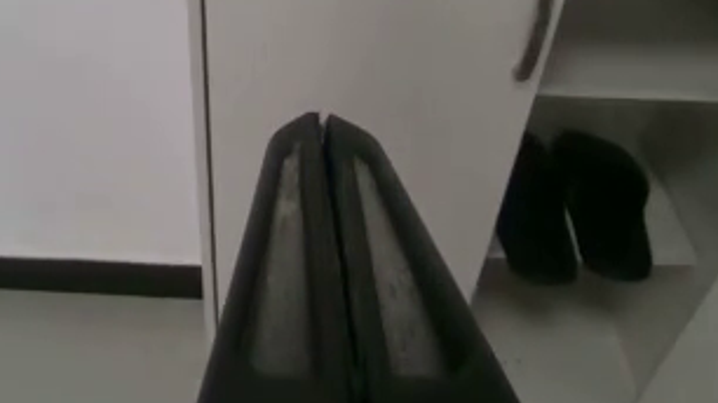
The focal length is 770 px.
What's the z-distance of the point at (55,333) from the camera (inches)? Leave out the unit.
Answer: 47.9
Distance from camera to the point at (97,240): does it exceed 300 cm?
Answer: no
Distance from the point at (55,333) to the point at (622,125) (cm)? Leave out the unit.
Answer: 92.3
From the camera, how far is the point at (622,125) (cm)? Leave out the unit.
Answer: 111.1
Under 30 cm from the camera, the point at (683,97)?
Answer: no
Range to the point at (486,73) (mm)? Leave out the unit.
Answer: 644
